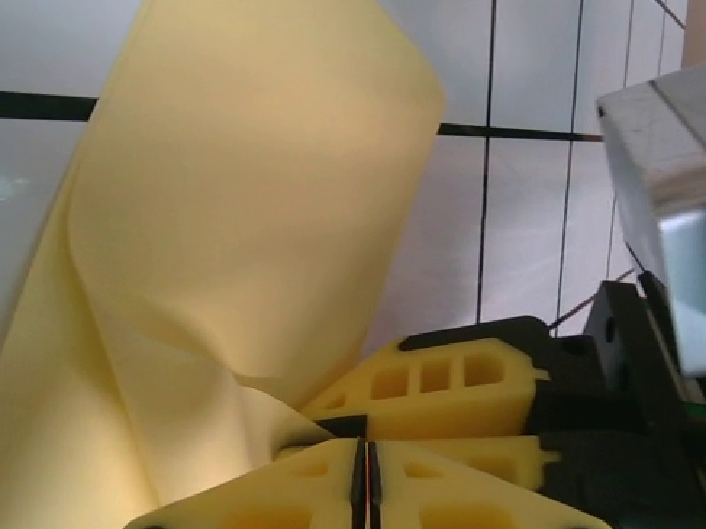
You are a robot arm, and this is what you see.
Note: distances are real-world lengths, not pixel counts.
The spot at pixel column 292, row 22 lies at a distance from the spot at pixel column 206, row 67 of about 27 mm.
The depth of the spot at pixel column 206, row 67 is 113 mm.
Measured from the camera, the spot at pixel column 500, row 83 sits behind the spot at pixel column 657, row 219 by 144 mm.
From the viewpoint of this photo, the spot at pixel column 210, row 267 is 121 mm away.
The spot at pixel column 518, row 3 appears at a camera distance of 222 mm.
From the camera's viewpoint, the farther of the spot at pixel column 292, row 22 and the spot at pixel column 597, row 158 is the spot at pixel column 597, row 158.
